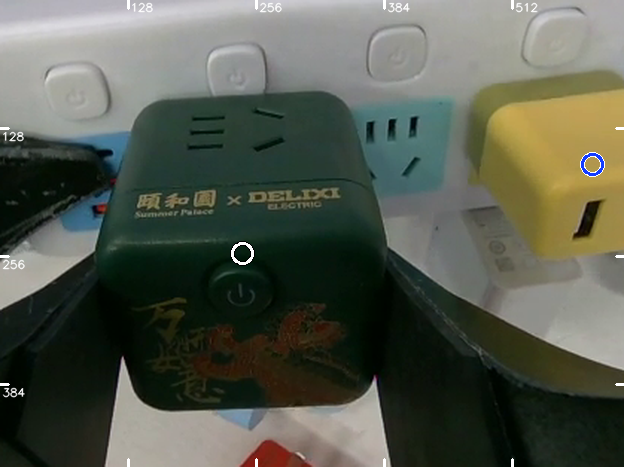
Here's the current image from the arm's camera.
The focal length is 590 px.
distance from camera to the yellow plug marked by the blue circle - 12.5 centimetres
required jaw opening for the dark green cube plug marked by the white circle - 5.5 centimetres
